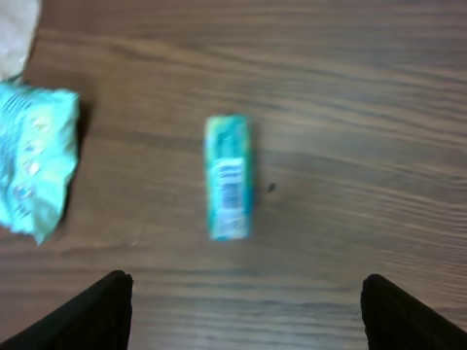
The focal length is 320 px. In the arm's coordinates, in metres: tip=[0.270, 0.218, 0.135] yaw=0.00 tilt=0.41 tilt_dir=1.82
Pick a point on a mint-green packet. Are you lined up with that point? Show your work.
Mint-green packet: at (26, 161)
Spot straight below the gripper: (275, 214)
Error right in the picture ~ -0.186 m
Error up in the picture ~ 0.038 m
Picture right, in the arm's axes = (cos(yaw), sin(yaw)) = (cos(0.00), sin(0.00)) = (1.000, 0.000)
Picture up, in the arm's axes = (-sin(yaw), cos(yaw)) = (0.000, 1.000)
Move = error right * picture right + error up * picture up = -0.186 * (1.000, 0.000) + 0.038 * (0.000, 1.000) = (-0.186, 0.038) m
Target = tip + move = (0.270, 0.218) + (-0.186, 0.038) = (0.084, 0.256) m
Distance to move = sqrt((-0.186)**2 + 0.038**2) = 0.190 m
Lined up (within 0.02 m)? 0.190 >= 0.02, so no
